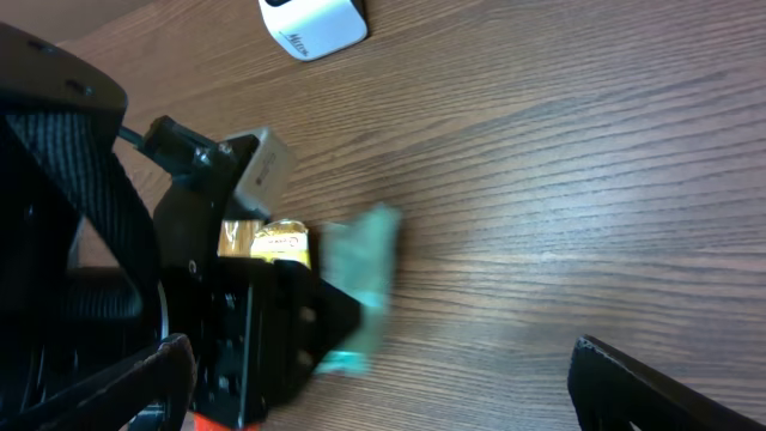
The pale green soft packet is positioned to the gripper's left.
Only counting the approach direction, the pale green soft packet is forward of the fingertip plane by 24.7 cm.
